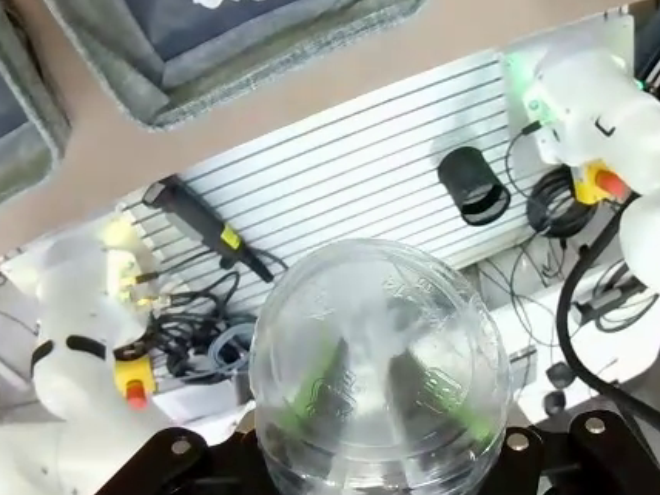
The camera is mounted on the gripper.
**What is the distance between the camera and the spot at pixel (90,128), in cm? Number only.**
52.9

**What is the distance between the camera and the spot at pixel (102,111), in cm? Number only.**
52.1

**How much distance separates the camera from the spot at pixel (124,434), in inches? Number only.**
22.8

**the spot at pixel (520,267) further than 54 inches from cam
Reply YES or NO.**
NO

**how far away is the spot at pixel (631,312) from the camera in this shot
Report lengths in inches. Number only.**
43.9

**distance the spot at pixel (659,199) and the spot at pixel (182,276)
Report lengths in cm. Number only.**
68.9

